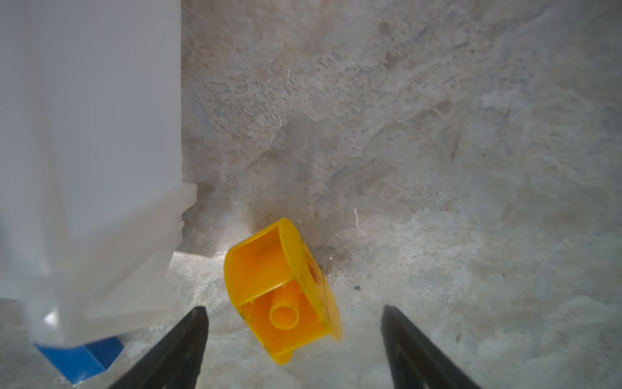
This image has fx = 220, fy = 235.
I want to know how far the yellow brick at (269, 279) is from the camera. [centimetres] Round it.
around 9 cm
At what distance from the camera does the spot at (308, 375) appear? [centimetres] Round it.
around 16 cm
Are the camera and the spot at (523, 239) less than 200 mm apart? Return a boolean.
true
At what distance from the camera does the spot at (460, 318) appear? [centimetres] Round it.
around 14 cm
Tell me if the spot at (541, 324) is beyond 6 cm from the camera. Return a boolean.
true
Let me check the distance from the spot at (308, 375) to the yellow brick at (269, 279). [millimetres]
around 115 mm
